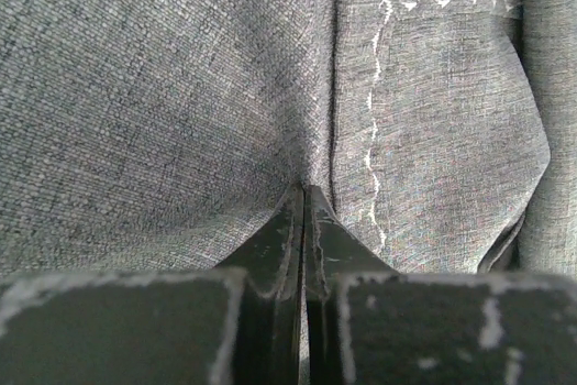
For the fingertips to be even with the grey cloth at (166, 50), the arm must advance 11 millimetres.
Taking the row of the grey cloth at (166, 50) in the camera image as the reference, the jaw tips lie below it.
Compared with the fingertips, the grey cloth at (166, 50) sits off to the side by 36 millimetres to the left.
